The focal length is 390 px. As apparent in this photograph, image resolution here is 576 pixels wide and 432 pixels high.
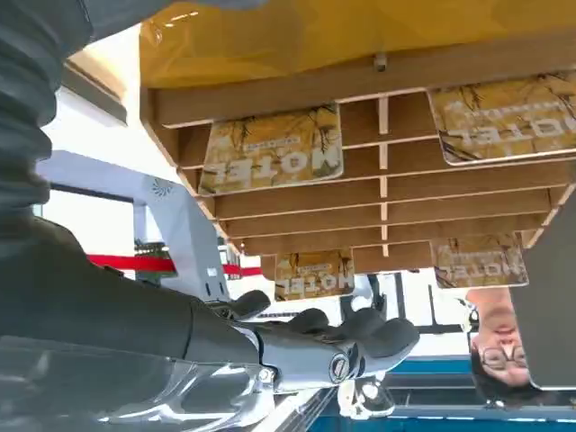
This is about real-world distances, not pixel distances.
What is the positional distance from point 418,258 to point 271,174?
0.16m

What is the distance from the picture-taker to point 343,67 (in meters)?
0.15

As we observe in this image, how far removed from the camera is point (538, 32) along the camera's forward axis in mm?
138

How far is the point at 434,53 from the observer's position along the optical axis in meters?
0.15

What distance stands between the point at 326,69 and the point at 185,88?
6.0 centimetres

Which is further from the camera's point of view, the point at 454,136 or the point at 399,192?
the point at 399,192

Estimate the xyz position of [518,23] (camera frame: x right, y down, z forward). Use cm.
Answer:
(8.6, -7.1, 13.8)

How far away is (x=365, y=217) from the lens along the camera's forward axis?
226 mm

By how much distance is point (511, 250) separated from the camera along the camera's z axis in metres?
0.23

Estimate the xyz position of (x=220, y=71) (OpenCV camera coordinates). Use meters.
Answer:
(-0.027, -0.059, 0.162)

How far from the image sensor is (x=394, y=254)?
27.0cm

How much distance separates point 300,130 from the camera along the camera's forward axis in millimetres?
151

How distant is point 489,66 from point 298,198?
11.2 cm

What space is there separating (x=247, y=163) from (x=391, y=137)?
0.210 feet

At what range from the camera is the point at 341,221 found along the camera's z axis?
9.01 inches

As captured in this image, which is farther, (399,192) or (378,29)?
(399,192)
